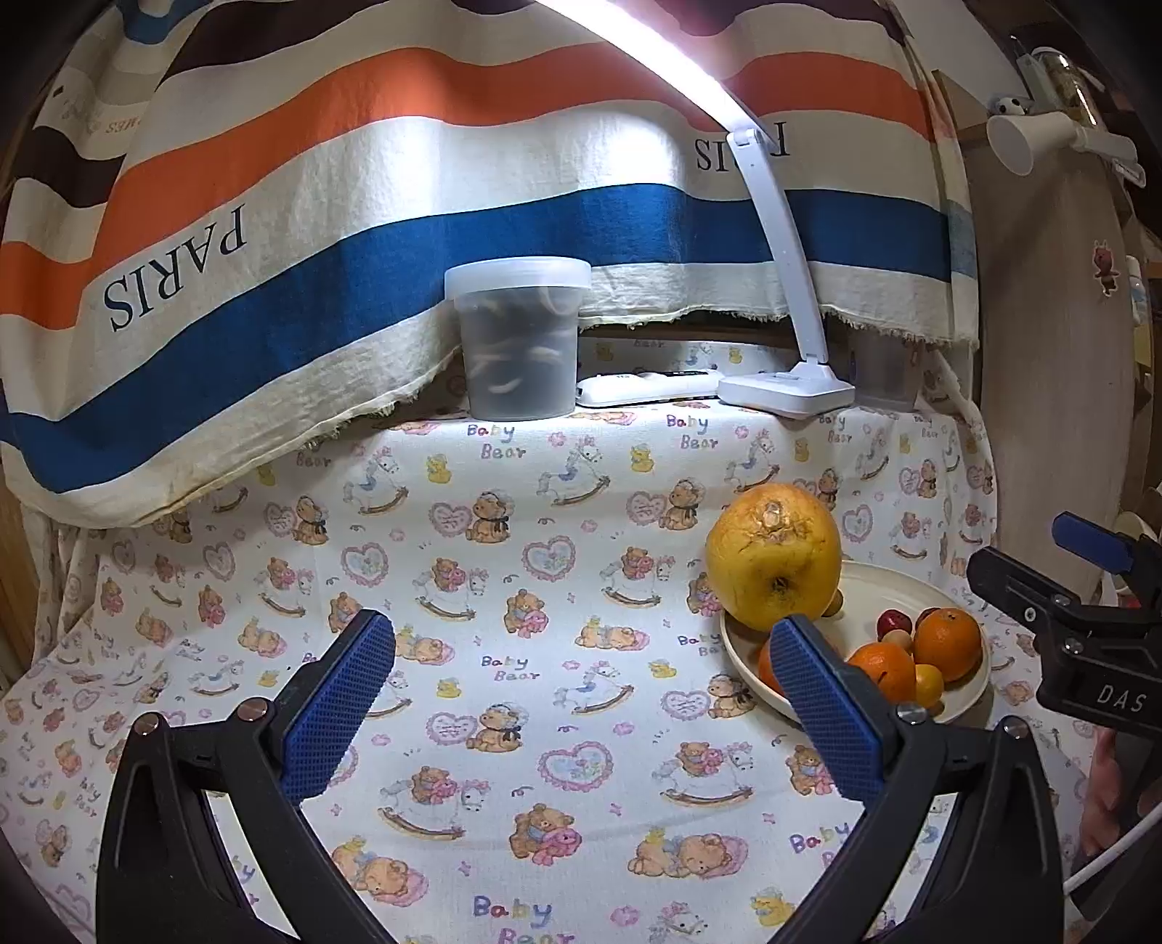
Query: How far is it from the tabletop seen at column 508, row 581 over to the lidded plastic tub seen at column 520, row 337?
a. 0.26 metres
b. 0.16 metres
c. 0.11 metres
d. 0.40 metres
Result: b
Query: Could a parallel gripper set to 0.2 metres close around the lidded plastic tub?
a. No
b. Yes
Result: b
Query: Can you see whether the tabletop or the striped curtain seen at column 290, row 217 is farther from the camera?
a. the tabletop
b. the striped curtain
Result: a
